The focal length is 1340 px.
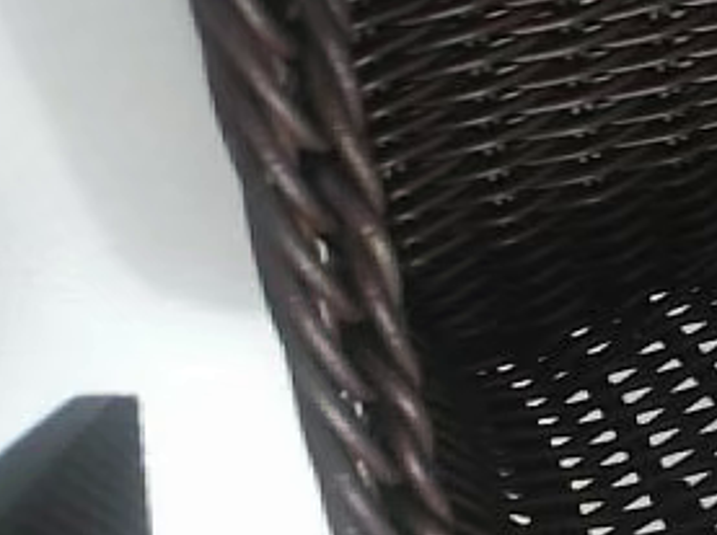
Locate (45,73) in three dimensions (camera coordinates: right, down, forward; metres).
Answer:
(-0.055, -0.035, 0.245)

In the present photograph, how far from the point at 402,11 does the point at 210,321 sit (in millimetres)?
74

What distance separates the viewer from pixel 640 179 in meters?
0.271

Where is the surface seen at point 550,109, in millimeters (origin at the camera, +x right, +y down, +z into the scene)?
(37, -31, 257)

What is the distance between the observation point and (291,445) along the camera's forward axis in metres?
0.284

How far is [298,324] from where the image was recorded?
0.499 ft

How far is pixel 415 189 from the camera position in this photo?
0.254 m

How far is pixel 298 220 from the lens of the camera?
5.76 inches

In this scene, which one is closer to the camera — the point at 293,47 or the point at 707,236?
the point at 293,47

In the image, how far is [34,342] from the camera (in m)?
0.260

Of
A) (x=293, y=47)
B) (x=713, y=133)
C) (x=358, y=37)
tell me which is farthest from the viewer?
(x=713, y=133)

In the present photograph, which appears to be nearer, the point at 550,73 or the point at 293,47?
the point at 293,47

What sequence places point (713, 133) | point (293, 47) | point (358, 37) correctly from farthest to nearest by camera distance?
1. point (713, 133)
2. point (358, 37)
3. point (293, 47)

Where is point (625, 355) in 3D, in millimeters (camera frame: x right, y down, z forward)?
(56, 19, 277)

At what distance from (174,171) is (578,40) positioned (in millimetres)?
81

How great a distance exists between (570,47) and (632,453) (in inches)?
3.13

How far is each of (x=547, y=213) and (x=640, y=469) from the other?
0.175 ft

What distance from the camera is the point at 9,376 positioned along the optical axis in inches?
10.25

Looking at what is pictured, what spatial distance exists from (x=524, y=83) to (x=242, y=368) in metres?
0.081

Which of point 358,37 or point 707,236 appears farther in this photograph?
point 707,236

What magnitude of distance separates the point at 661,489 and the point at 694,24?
0.092 metres

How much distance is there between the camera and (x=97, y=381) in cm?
26.6

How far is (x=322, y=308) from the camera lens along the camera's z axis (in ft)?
0.497
